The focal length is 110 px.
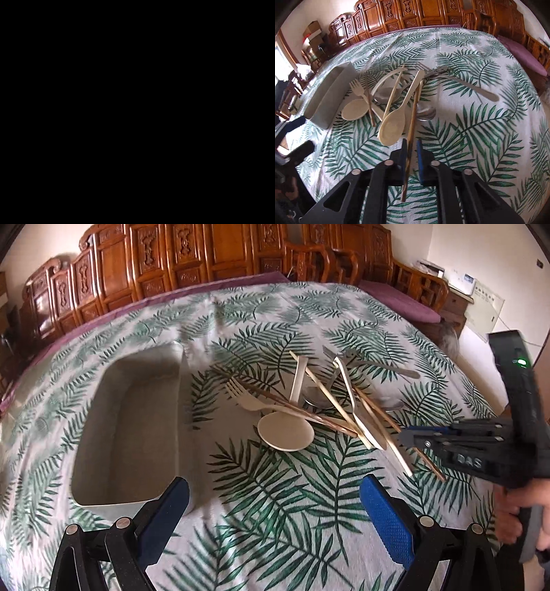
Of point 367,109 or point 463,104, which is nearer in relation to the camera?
point 463,104

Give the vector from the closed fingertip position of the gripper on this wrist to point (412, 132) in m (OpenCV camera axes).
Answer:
(-0.001, -0.014, 0.018)

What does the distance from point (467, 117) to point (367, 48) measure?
53.2 cm

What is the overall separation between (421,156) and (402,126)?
74mm

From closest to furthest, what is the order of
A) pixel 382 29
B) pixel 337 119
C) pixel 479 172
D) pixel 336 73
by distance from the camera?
pixel 479 172 → pixel 337 119 → pixel 336 73 → pixel 382 29

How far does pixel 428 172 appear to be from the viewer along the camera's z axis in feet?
0.23

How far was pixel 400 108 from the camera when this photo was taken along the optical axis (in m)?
0.17

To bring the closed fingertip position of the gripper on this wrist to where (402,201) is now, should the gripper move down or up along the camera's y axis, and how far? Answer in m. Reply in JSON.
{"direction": "down", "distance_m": 0.074}

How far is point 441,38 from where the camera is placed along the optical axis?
12.19 inches

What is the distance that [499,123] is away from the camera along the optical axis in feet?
0.41

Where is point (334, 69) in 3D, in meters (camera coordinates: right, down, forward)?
(-0.274, -0.166, 0.276)

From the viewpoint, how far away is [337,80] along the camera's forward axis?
0.21 m

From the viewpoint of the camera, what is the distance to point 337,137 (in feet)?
0.59

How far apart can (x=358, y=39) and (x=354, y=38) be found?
0.269ft

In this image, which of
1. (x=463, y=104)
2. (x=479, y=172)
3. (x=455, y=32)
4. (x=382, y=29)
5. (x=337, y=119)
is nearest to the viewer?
(x=479, y=172)

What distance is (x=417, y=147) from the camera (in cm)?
10.4

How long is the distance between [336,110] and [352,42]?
1568mm

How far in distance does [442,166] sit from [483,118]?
114 millimetres

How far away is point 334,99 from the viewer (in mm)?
212

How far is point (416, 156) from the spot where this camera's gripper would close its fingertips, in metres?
0.02

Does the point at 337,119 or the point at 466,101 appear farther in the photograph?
the point at 337,119

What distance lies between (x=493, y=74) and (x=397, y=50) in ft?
0.99

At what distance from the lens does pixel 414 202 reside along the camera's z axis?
4.00 inches

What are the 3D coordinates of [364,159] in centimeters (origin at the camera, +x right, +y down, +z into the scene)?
(-7.5, 6.8, 14.6)

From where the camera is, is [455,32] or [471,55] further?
[455,32]

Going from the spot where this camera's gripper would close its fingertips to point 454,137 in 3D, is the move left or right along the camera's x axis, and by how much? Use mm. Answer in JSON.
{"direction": "right", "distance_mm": 58}

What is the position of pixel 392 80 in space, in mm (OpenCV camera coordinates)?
(-42, -79, 223)
